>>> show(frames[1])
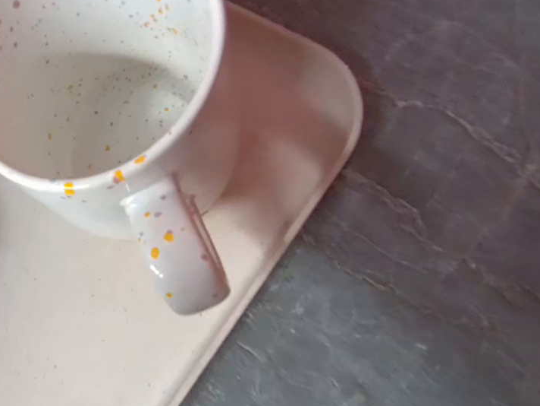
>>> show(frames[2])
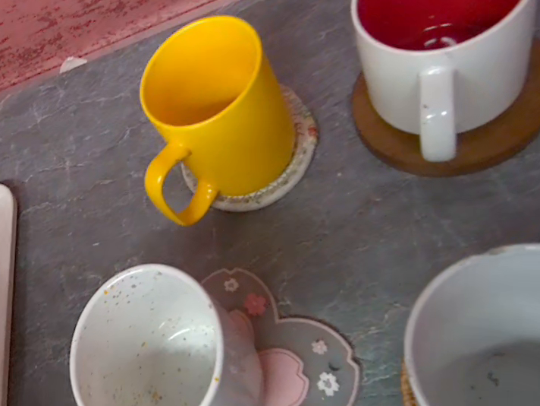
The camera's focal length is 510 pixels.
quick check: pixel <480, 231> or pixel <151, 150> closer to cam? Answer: Pixel <480, 231>
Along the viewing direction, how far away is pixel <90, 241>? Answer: Approximately 0.421 metres
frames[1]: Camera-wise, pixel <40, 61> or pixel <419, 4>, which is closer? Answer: Pixel <40, 61>
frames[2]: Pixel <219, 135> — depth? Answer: Approximately 0.318 metres
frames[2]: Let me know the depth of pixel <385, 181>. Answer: Approximately 0.381 metres
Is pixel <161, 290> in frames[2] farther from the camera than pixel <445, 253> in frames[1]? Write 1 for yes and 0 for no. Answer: 1
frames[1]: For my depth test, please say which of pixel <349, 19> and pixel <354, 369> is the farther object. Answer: Pixel <349, 19>
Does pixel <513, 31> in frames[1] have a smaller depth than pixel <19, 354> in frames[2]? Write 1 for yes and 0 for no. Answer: 1
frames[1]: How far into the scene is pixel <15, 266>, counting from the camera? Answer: Approximately 0.225 metres
